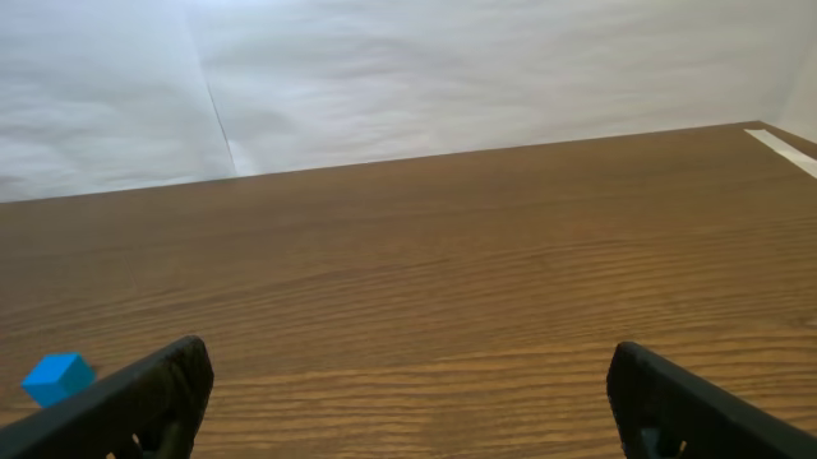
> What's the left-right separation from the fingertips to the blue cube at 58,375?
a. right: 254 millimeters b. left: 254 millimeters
b. left: 254 millimeters
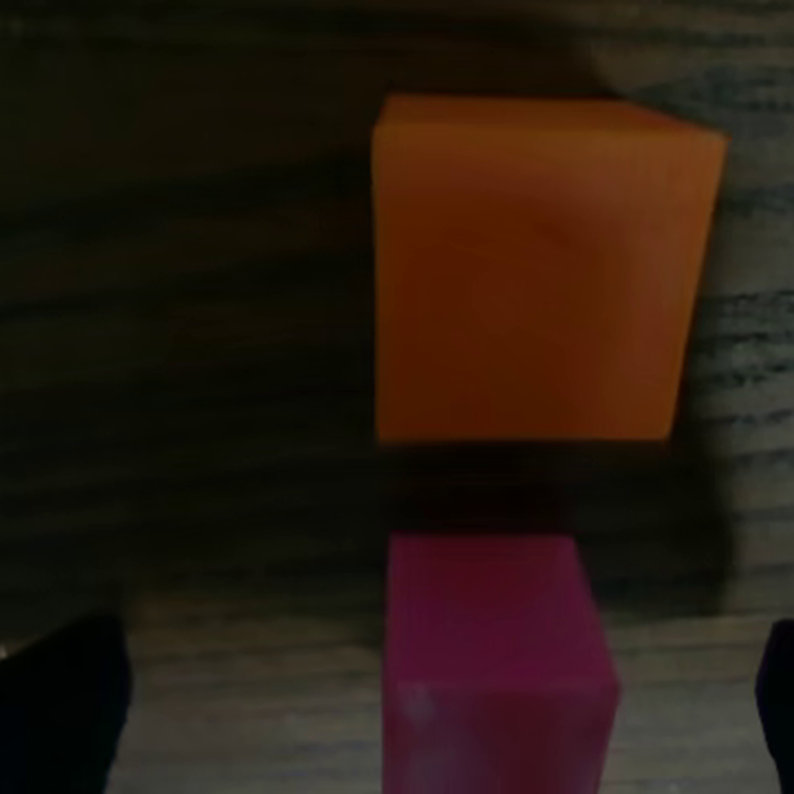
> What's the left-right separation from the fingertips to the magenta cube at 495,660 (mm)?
Right: 7 millimeters.
